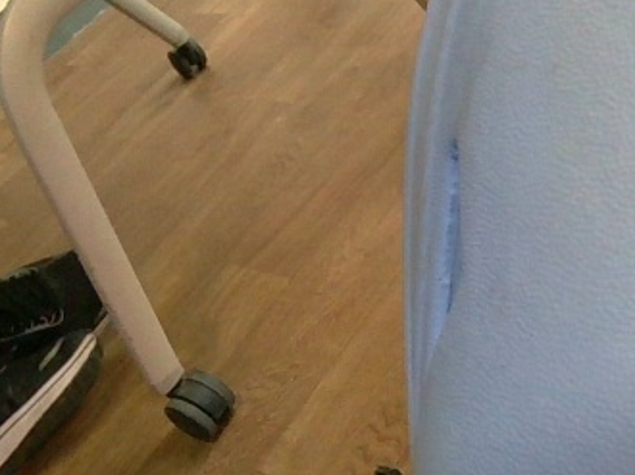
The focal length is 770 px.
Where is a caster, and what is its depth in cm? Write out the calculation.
Location: (203, 400)
Opposite edges: (182, 429), (218, 381)
Apparent size = √((218 - 182)² + (429 - 381)²) = 60 px
True size ≈ 5.4 cm
Depth = focal length · true size / apparent size = 770 · 5.4 / 60 = 69.3 cm
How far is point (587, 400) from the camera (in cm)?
6.4
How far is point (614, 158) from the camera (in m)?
0.069
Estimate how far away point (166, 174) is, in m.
1.119
